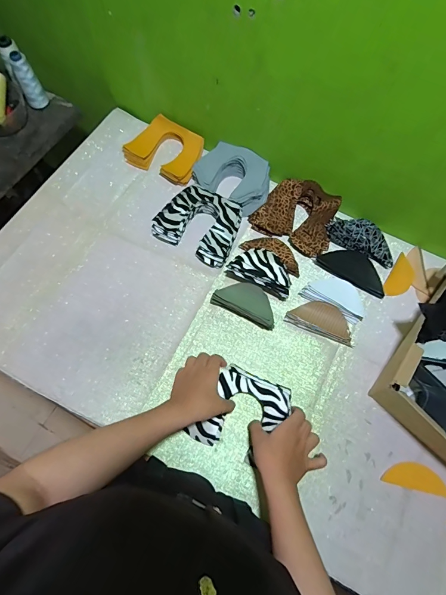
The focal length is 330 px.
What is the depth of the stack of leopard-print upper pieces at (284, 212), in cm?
67.8
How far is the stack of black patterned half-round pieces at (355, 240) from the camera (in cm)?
67.8
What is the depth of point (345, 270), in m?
0.65
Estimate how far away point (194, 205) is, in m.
0.66
